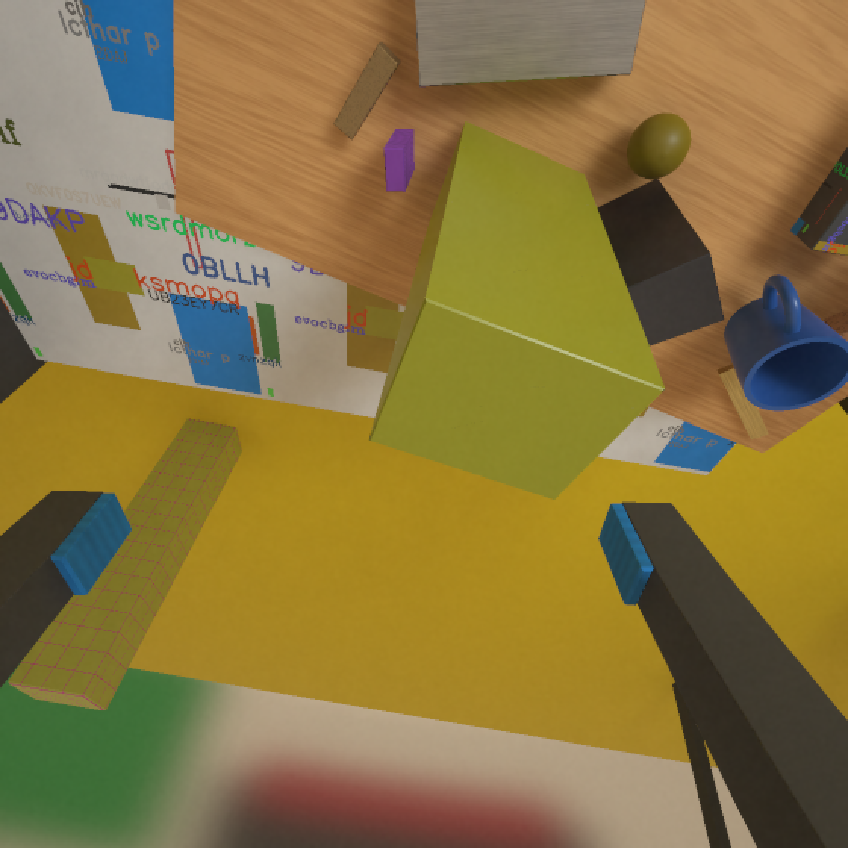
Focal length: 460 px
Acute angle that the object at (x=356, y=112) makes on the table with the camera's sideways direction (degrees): 51°
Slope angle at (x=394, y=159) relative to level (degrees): 1°
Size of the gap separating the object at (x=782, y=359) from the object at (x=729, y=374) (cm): 1 cm
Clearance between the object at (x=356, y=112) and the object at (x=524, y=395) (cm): 6 cm
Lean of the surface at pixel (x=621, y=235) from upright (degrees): 0°
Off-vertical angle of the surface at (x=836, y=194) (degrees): 0°
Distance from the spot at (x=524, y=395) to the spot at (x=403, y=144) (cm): 23 cm
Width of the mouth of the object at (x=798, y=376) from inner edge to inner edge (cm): 7 cm
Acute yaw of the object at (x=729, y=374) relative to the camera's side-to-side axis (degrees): 51°
